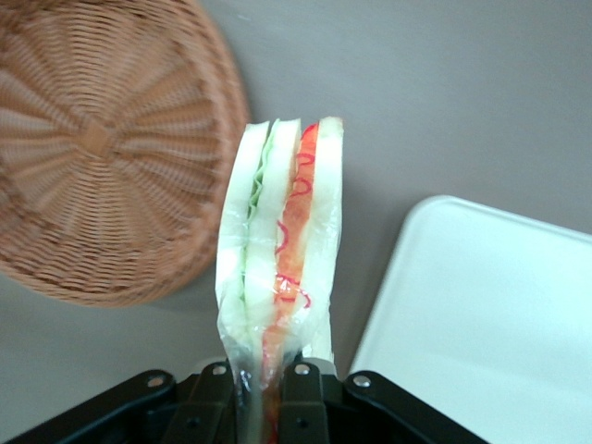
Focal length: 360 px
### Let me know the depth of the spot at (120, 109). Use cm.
Looking through the camera, the spot at (120, 109) is about 31.2 cm away.

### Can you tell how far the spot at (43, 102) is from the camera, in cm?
The spot at (43, 102) has a depth from the camera of 31.9 cm.

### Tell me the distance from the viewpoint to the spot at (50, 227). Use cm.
The estimated depth of the spot at (50, 227) from the camera is 35.1 cm.

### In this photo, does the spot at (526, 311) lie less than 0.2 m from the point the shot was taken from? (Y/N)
N

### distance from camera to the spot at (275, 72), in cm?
Along the camera's viewing axis, the spot at (275, 72) is 30.7 cm out.

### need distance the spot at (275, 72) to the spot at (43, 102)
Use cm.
The spot at (43, 102) lies at a distance from the spot at (275, 72) of about 21.0 cm.

